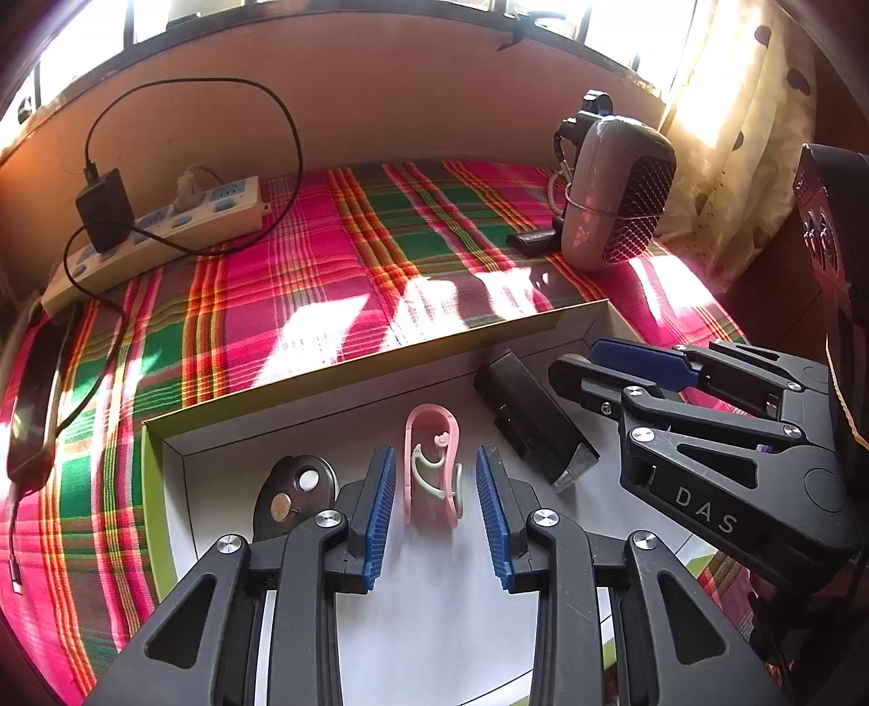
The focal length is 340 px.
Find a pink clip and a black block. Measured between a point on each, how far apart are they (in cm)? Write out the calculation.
Pink clip: at (432, 467), depth ≈ 12.6 cm
Black block: at (530, 421), depth ≈ 13.2 cm
Gap across the image ≈ 4.3 cm
Depth gap = 13.2 − 12.6 = 0.6 cm
Total distance = √(gap across the image² + depth gap²) = √(4.3² + 0.6²) = 4.3 cm
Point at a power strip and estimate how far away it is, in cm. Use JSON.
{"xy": [180, 228], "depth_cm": 19.5}
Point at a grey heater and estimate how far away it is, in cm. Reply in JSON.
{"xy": [614, 196], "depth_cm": 18.3}
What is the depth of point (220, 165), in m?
0.254
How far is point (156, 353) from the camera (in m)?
0.154
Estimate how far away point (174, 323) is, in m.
0.167
